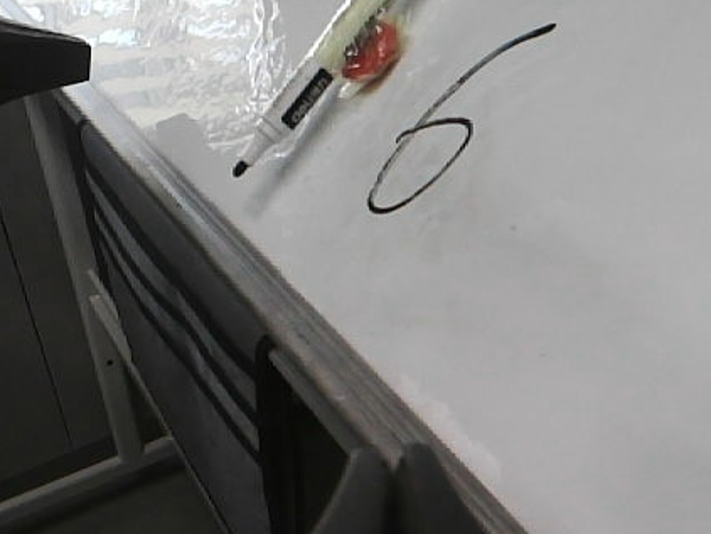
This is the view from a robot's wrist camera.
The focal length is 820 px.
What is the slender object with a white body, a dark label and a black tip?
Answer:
It is a marker pen.
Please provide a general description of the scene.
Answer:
A tilted view shows a glossy white surface bearing a black handwritten figure that resembles the number six. A pen-like object and a shiny red item are near the top, and light reflects off the upper left of the surface. Below the edge of the surface are dark grey striped material and a pale frame, while dark, blurred shapes appear at the bottom of the photo.
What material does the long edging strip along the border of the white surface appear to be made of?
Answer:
Metal, possibly aluminium.
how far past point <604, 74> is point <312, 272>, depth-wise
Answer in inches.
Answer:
1.8 in
